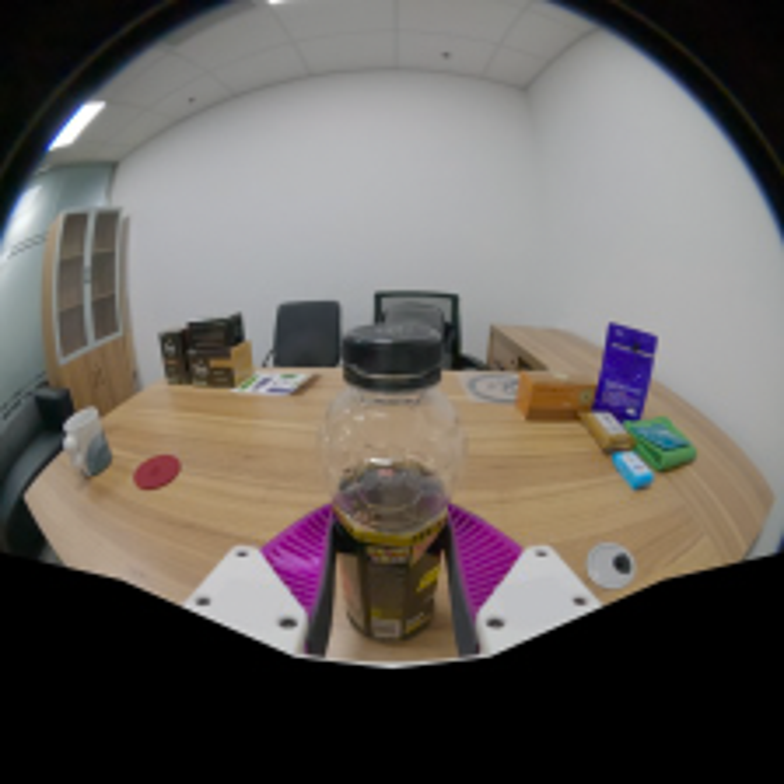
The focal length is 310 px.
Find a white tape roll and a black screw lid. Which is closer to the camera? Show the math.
White tape roll: at (614, 561), depth: about 21.8 cm
Black screw lid: at (390, 355), depth: about 9.4 cm
Comparison: 9.4 < 21.8
Closer to the camera: black screw lid
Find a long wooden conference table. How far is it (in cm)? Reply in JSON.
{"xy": [211, 509], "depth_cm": 30.3}
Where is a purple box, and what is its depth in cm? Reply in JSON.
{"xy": [628, 362], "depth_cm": 47.6}
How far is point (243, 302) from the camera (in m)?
1.810
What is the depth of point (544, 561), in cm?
8.4
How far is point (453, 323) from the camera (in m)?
1.426
